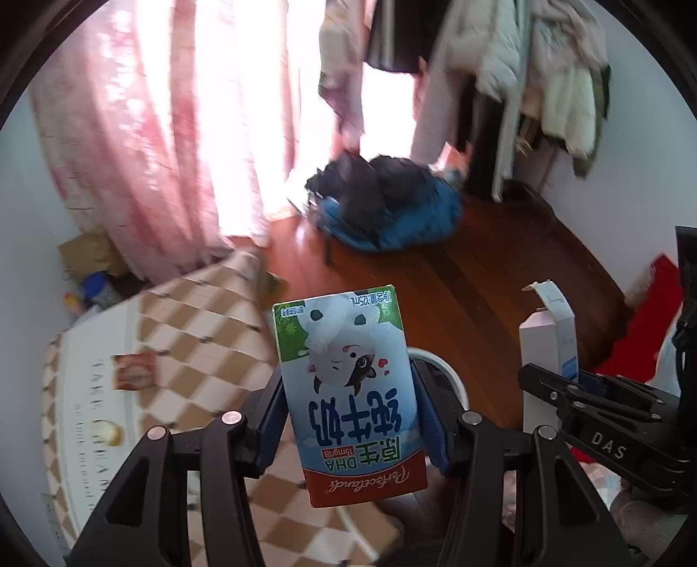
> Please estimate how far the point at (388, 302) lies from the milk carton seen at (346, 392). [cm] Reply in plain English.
The actual distance between the point at (388, 302) and the milk carton seen at (346, 392) is close to 3.7 cm.
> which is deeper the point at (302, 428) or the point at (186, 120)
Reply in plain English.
Comparing the point at (186, 120) and the point at (302, 428), the more distant object is the point at (186, 120).
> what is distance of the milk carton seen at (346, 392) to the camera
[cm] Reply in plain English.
The distance between the camera and the milk carton seen at (346, 392) comes out to 9.4 cm.
